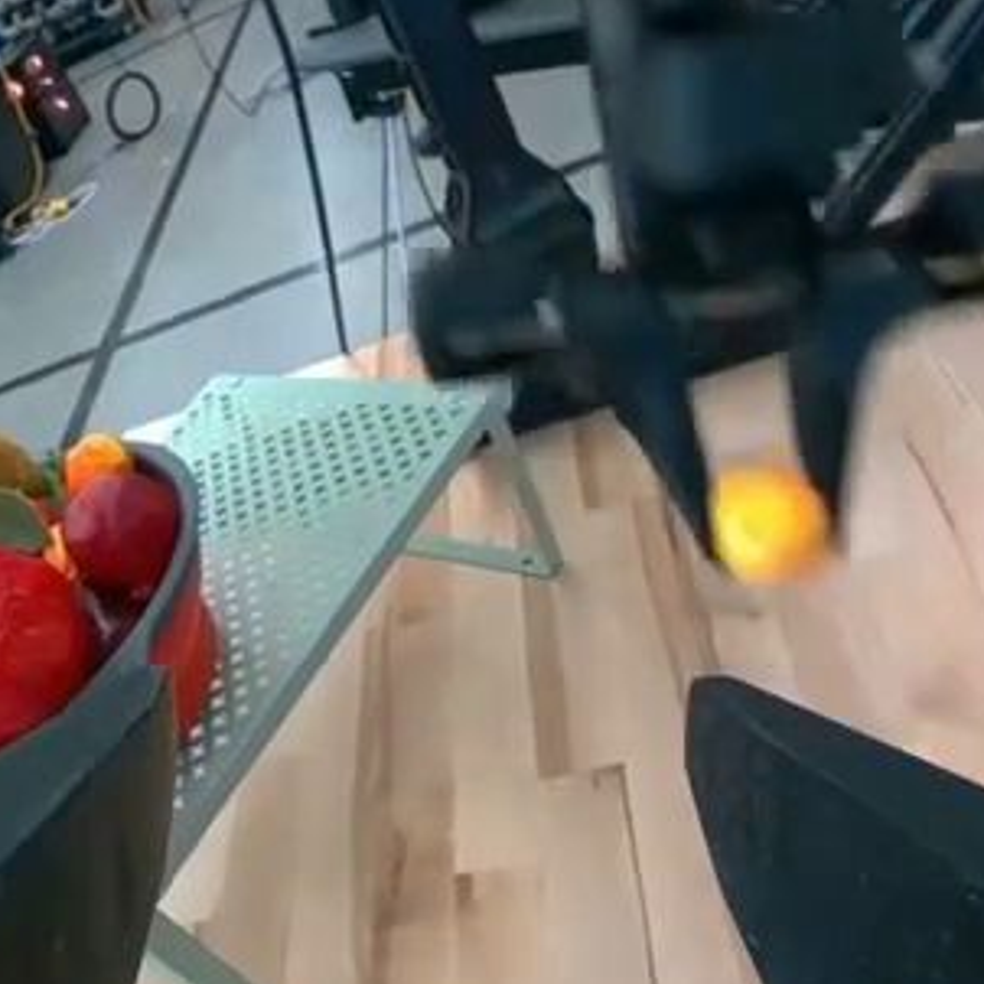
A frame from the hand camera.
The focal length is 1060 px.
Q: Is the green stand located at (330, 539) nearer to the camera than the orange berry located at (770, 522), or the other way round?
A: orange berry
Q: How far would I have to move to get from the orange berry located at (770, 522) to the green stand located at (330, 539) in a straight line, in cm?
A: 25.7
Q: I need the width of the orange berry located at (770, 522). In cm, please.
A: 2.9
